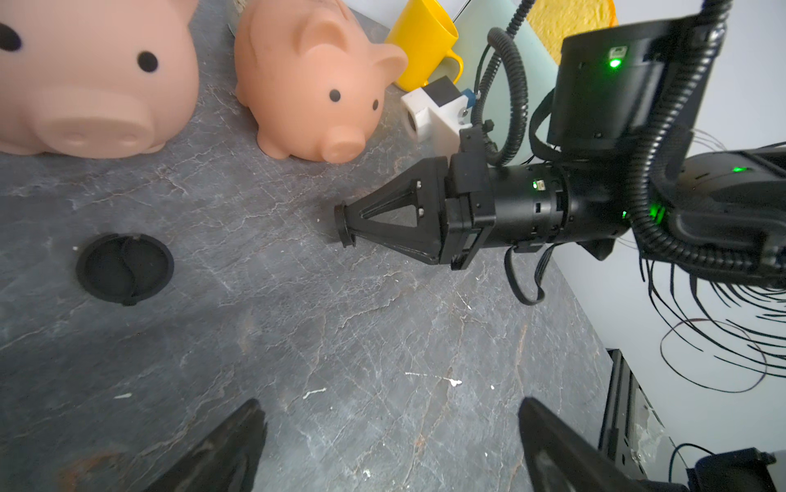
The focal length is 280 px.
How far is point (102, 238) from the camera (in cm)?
13.8
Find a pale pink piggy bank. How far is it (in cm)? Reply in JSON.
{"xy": [99, 70], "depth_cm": 10.6}
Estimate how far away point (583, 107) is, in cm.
16.4
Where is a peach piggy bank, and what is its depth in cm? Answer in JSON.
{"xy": [315, 76], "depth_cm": 17.4}
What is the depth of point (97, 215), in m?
0.15
